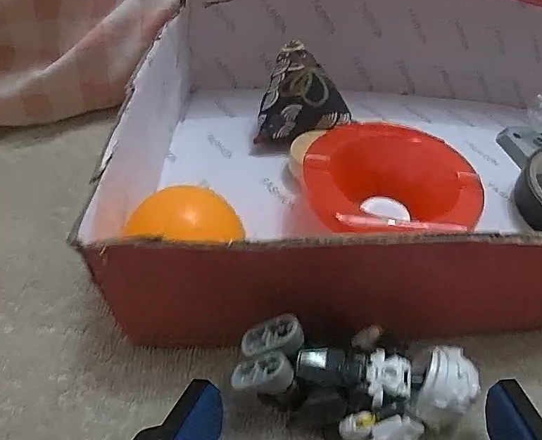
Operator: Let me know whether the spot at pixel (490, 183) is farther from the camera than 40 cm.
Robot: no
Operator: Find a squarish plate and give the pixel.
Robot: not in this picture
Operator: How far off is the orange ball @ (185, 221) from whoever took this picture? In centimetres, please. Digits only.
Robot: 12.0
Operator: At which pixel can you see the dark patterned pouch, and how far away, in centimetres?
Robot: (301, 98), 18.8 cm
Operator: Locate an orange-red dish and estimate the distance from the camera (centimetres).
Robot: (393, 186), 17.4 cm
